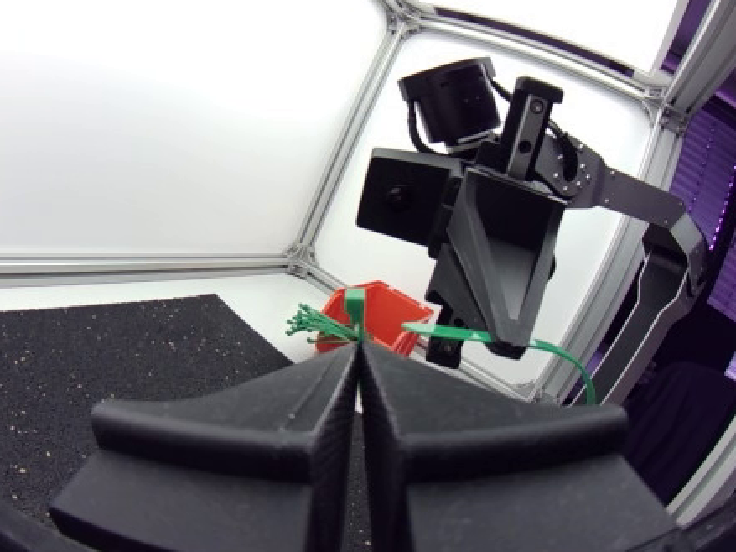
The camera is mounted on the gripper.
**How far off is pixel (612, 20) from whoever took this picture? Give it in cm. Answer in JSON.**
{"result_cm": 47.9}

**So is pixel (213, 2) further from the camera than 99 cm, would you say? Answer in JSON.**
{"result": false}

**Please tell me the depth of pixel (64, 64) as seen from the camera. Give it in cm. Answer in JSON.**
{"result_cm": 34.0}

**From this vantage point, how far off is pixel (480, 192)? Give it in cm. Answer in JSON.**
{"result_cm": 15.5}

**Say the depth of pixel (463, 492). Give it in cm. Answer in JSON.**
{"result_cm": 3.6}

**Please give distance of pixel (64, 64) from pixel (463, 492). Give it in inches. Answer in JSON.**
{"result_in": 24.2}

